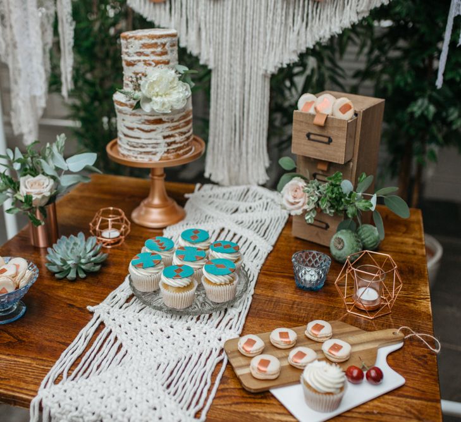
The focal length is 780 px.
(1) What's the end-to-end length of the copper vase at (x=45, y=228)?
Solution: My estimate is 0.3 feet.
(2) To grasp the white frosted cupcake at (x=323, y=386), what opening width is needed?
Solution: 0.2 feet, roughly.
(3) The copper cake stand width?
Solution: I'd estimate 0.6 feet.
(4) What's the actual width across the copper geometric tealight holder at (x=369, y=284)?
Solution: Just about 0.4 feet.
